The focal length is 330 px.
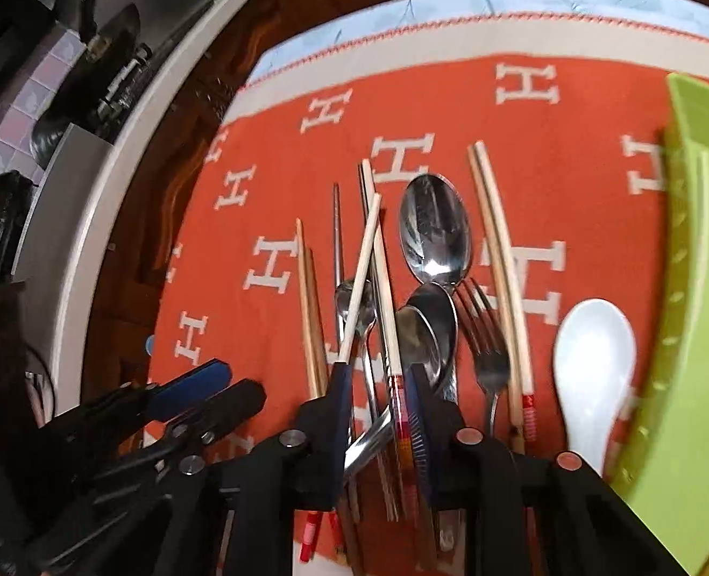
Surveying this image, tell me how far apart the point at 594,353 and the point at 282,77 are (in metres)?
0.413

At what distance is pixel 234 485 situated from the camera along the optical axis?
6.1cm

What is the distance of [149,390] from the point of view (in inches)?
5.94

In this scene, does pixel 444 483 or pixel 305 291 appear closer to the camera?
pixel 444 483

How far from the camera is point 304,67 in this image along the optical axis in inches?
12.62

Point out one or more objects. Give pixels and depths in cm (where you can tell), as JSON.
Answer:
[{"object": "white ceramic spoon", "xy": [594, 356], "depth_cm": 11.9}, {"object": "fork", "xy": [491, 369], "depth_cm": 14.8}, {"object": "dark pan", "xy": [107, 66]}]

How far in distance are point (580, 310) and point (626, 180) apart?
0.089 meters

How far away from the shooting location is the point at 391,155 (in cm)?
21.7

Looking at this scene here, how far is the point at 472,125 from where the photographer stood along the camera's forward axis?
192 mm

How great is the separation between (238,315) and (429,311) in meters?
0.160

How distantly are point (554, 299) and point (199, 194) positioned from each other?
1.183ft

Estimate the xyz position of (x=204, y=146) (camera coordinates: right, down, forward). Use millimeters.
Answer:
(-258, -241, 485)

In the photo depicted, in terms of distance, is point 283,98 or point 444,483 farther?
point 283,98

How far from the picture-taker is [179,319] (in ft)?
0.970

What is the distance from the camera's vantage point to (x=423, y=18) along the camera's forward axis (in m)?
0.258

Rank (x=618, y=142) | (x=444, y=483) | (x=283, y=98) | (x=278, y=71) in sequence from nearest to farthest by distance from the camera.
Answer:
(x=444, y=483) < (x=618, y=142) < (x=283, y=98) < (x=278, y=71)

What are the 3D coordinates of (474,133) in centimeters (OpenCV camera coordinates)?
(7.7, -10.2, 19.0)

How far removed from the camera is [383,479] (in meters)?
0.158
